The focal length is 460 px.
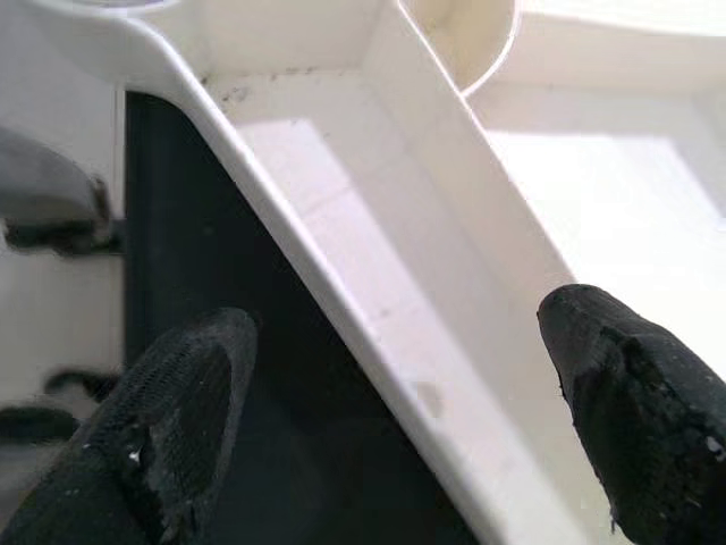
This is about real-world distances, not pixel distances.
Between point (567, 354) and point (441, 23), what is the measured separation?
163 mm

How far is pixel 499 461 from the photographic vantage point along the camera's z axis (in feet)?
0.567

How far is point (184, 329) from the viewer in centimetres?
8.2

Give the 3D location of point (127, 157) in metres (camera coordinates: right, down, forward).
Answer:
(-0.087, -0.040, 0.168)

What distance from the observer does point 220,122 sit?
114 millimetres

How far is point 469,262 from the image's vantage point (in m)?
0.185

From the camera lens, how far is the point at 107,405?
6.7 centimetres

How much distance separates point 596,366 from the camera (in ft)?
0.255

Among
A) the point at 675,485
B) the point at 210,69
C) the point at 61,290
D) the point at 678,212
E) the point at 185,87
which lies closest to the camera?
the point at 675,485

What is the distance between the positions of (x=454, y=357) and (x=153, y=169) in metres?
0.132

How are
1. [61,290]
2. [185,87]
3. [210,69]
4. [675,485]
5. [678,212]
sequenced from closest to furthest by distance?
[675,485], [185,87], [210,69], [678,212], [61,290]

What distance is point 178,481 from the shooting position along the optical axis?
2.57 inches

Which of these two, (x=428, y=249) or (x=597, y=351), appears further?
(x=428, y=249)

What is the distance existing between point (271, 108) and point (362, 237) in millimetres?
61

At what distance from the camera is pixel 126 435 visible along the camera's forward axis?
6.0 cm

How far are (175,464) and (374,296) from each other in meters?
0.114

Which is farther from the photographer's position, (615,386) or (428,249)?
(428,249)

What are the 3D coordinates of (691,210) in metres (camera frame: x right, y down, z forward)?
(0.185, -0.032, 0.258)

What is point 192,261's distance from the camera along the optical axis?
0.526ft

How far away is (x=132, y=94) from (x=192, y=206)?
0.159ft

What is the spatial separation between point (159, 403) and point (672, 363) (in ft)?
0.239

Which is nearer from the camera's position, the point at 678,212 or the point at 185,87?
the point at 185,87

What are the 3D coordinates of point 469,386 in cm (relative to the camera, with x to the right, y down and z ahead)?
(4.1, 4.6, 17.9)
